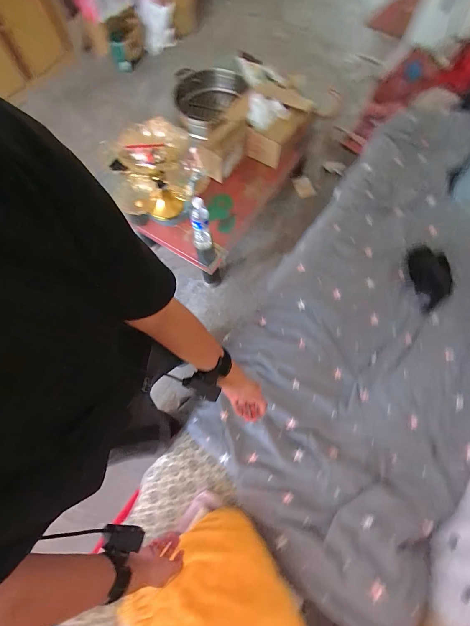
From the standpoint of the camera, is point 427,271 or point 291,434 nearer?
point 291,434

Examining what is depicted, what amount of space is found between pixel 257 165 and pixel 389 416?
1145 mm

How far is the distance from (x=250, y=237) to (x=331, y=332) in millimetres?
843

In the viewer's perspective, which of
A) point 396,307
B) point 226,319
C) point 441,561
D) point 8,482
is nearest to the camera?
point 8,482

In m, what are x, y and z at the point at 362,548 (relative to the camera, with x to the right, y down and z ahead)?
(0.307, 0.567, 0.673)

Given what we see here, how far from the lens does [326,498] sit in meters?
0.762

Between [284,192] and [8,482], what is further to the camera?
[284,192]

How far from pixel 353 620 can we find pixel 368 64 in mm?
2966

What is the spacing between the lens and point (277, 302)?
0.985m

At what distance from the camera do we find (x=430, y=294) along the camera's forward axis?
0.983 metres

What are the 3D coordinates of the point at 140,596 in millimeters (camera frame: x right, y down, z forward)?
(-227, 685, 657)

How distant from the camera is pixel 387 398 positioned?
2.846 feet

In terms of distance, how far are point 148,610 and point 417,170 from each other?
5.297 feet

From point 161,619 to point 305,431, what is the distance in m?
0.567

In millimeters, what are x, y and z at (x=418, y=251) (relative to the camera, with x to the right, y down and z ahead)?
(672, -222, 1066)

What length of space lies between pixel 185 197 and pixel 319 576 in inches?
47.95

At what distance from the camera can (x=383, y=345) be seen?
3.045 ft

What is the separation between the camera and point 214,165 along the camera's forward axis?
1.180 metres

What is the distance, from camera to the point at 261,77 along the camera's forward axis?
4.446 ft

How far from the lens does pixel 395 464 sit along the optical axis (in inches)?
30.06

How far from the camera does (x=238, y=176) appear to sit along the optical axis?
4.637 feet

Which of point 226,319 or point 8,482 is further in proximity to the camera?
point 226,319

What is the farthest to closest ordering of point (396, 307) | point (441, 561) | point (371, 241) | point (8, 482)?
1. point (371, 241)
2. point (396, 307)
3. point (441, 561)
4. point (8, 482)
